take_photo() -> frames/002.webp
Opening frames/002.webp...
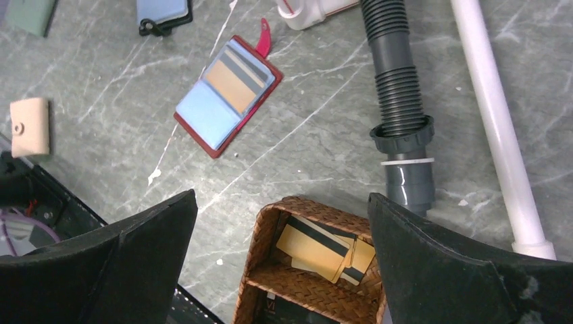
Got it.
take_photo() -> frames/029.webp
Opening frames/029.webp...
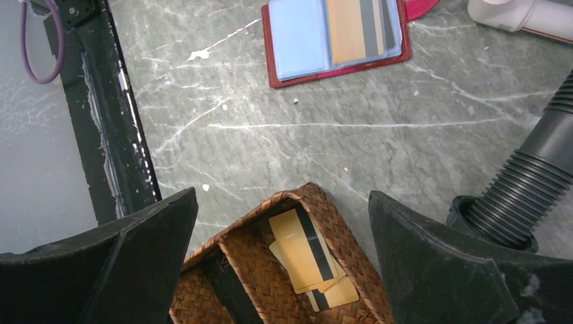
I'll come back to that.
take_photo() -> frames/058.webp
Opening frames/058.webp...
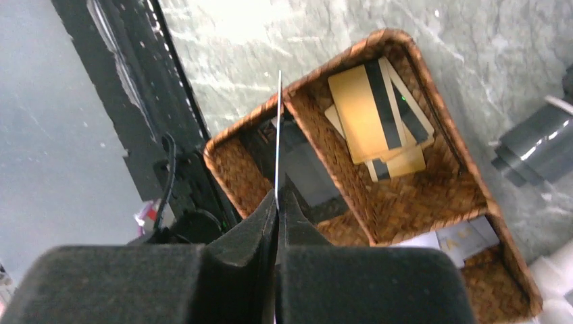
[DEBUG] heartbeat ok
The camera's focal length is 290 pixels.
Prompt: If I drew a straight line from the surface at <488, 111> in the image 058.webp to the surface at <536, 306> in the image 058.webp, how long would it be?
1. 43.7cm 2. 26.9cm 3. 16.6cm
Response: 3

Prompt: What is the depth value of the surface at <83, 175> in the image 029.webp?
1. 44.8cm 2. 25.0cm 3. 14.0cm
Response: 1

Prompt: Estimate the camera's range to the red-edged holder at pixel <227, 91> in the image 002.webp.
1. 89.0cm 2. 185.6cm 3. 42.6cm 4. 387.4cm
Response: 3

